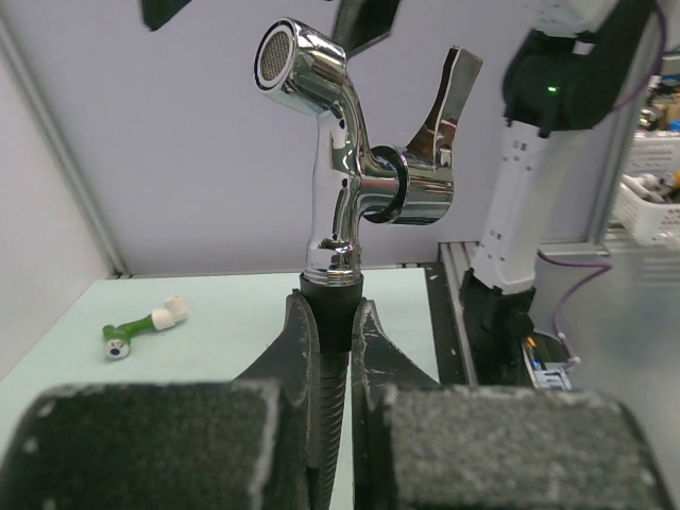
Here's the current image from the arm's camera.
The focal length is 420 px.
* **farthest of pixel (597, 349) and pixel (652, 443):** pixel (597, 349)
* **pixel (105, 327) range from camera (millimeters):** 726
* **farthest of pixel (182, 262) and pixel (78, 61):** pixel (182, 262)
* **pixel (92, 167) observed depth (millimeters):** 823
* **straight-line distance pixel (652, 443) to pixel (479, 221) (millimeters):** 463
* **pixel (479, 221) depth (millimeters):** 827
